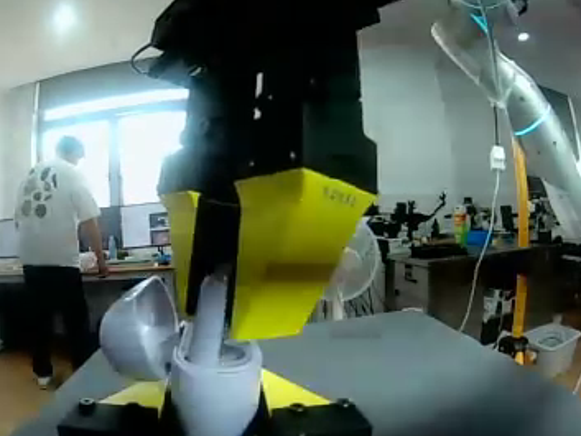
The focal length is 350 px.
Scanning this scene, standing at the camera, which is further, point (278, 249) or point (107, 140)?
point (107, 140)

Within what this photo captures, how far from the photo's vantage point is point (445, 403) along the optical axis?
0.343 metres

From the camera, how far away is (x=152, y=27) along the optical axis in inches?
87.91

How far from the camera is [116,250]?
2.293 metres

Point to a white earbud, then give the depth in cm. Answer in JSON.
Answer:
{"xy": [211, 310], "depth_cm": 8.9}

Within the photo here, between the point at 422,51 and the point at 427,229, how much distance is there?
1.700m

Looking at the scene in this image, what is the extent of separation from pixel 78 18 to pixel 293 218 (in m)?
2.726

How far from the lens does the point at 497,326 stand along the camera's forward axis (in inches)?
58.99

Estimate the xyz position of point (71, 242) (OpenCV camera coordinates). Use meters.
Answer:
(-1.115, 0.117, 1.523)

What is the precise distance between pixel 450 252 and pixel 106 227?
2302mm

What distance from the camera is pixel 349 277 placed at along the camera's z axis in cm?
120.0

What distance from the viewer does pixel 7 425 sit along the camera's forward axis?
107.4 centimetres

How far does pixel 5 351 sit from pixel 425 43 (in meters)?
4.738

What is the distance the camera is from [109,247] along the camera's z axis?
7.552ft

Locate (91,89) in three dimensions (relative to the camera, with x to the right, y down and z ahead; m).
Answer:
(-1.757, -1.233, 2.650)

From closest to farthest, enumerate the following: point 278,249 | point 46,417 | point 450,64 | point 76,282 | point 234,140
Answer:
1. point 278,249
2. point 234,140
3. point 46,417
4. point 76,282
5. point 450,64

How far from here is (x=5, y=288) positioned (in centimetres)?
218.3

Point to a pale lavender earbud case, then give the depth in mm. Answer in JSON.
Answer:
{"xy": [214, 428], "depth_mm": 79}
